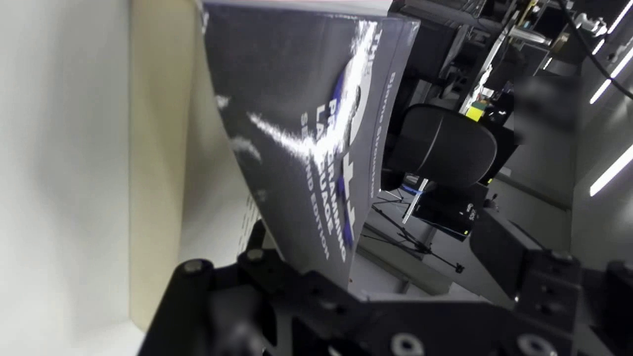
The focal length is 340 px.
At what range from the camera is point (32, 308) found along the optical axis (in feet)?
0.369

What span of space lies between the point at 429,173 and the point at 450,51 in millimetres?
1052

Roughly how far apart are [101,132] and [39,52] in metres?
0.028

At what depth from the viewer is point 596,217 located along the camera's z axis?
4301 millimetres

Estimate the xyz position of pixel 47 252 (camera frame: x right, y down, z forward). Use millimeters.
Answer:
(-84, 24, 108)

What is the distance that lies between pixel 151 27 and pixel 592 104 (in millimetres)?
7160

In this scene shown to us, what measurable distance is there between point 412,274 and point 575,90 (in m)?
4.504

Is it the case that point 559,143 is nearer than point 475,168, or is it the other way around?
point 475,168

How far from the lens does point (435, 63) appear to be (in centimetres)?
234.2

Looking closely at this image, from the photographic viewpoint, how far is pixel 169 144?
0.353 ft

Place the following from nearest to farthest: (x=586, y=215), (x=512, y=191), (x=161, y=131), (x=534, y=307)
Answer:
1. (x=534, y=307)
2. (x=161, y=131)
3. (x=586, y=215)
4. (x=512, y=191)

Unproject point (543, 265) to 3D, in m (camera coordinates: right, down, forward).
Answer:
(0.072, 0.027, 0.105)

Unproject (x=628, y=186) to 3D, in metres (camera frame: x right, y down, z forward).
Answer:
(3.762, 0.102, 4.016)

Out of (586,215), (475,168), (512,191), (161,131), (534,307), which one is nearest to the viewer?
(534,307)

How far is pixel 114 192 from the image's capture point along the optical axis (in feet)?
0.392

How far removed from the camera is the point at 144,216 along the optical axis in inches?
4.98

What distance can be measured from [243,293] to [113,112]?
0.068m

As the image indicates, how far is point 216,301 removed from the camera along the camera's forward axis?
0.095 metres

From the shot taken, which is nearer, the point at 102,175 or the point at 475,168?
the point at 102,175

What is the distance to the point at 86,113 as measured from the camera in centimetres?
9.8

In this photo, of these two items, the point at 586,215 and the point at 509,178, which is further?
the point at 509,178

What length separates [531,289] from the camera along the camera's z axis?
0.305ft

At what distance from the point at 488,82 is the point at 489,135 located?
675mm
